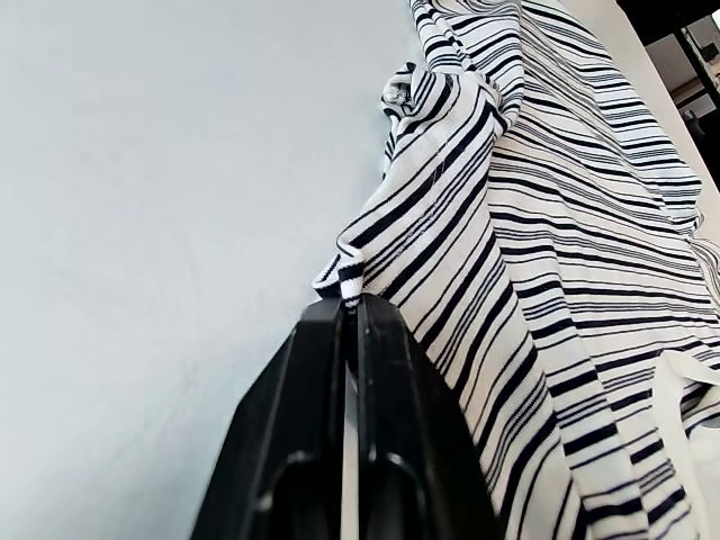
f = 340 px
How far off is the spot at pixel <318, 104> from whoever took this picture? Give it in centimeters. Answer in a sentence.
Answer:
Measured from the camera, the spot at pixel <318, 104> is 13.7 cm away.
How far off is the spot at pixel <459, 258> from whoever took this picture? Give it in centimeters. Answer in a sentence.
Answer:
Measured from the camera, the spot at pixel <459, 258> is 12.5 cm away.
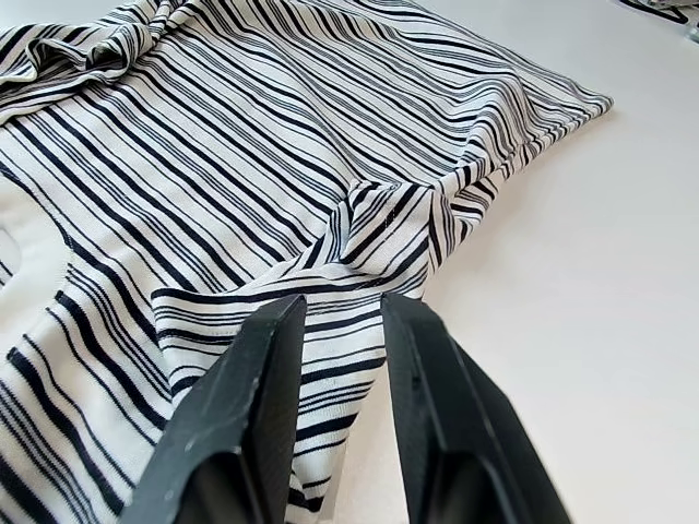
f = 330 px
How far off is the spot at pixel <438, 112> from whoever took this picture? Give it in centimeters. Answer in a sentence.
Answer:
Measured from the camera, the spot at pixel <438, 112> is 23.5 cm away.
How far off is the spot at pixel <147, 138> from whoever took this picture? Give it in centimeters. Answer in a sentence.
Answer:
Measured from the camera, the spot at pixel <147, 138> is 19.6 cm away.
